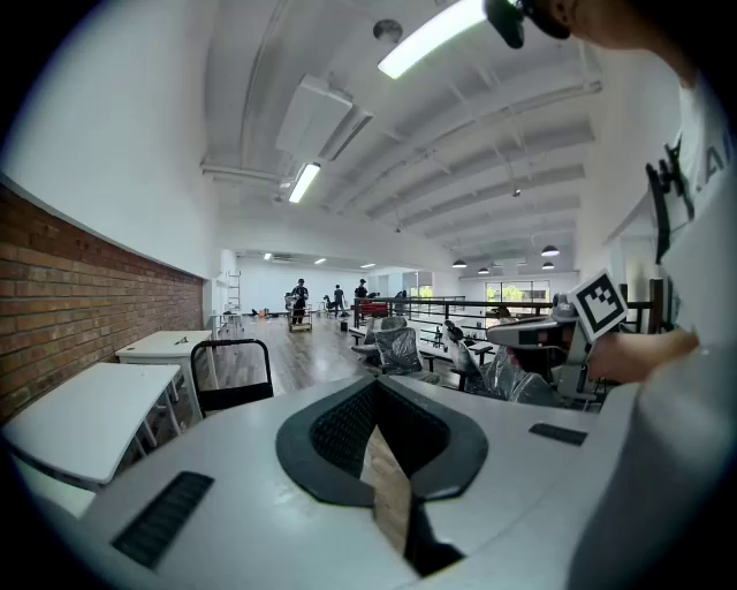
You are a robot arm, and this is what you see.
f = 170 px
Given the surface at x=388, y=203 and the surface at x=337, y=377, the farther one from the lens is the surface at x=388, y=203.
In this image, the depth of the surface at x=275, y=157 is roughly 7 ft.
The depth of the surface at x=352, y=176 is 10 ft.
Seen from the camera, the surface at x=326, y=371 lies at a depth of 8 ft.
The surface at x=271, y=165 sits 7 ft from the camera.
